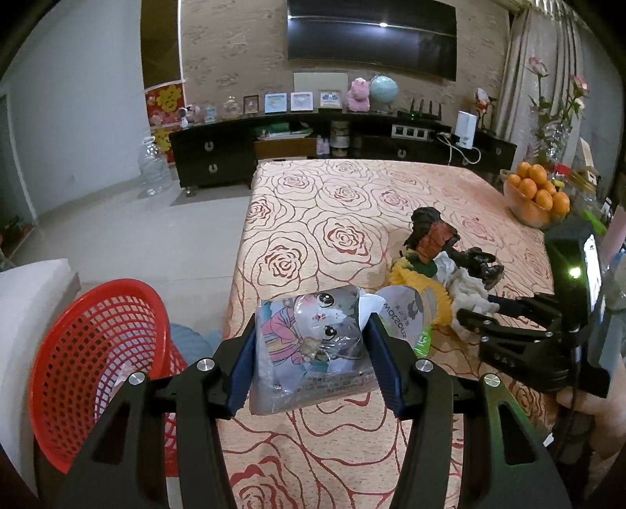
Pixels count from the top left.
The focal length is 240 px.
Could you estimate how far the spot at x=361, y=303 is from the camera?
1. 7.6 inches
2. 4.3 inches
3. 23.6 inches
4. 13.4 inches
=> 2.
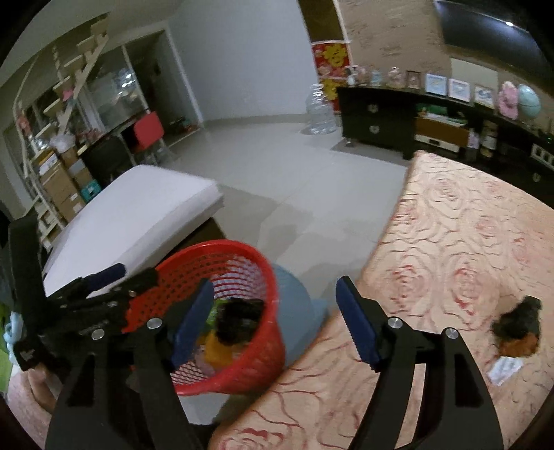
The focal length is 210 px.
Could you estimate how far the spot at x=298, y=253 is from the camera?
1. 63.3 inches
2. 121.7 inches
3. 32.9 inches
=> 3.
